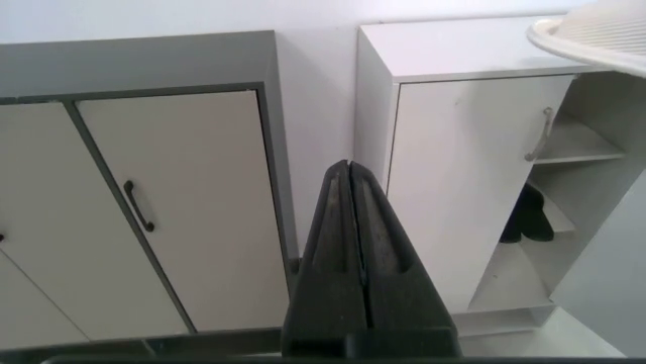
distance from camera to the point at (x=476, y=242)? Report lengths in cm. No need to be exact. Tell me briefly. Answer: The point at (x=476, y=242) is at a depth of 65 centimetres.
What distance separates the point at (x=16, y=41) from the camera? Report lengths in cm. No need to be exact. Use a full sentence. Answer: The distance between the lens and the point at (x=16, y=41) is 62 centimetres.
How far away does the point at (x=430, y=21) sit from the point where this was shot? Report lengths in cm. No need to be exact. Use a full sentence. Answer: The point at (x=430, y=21) appears at a camera distance of 62 centimetres.
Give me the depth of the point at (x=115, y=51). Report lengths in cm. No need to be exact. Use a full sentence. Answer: The photo places the point at (x=115, y=51) at a depth of 56 centimetres.
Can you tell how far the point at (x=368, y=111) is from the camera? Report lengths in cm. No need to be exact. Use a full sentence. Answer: The z-distance from the camera to the point at (x=368, y=111) is 59 centimetres.
